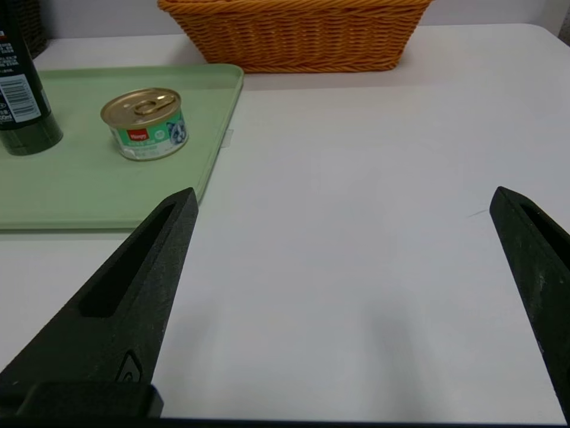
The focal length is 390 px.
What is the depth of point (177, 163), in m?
0.319
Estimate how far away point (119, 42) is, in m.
0.564
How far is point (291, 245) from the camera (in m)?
0.248
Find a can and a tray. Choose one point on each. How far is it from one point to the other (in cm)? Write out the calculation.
Can: at (141, 115), depth ≈ 31.3 cm
Tray: at (67, 188), depth ≈ 30.0 cm
Gap across the image ≈ 8.0 cm
Depth gap = 31.3 - 30.0 = 1.3 cm
Total distance = sqrt(gap across the image^2 + depth gap^2) = sqrt(8.0^2 + 1.3^2) = 8.1 cm
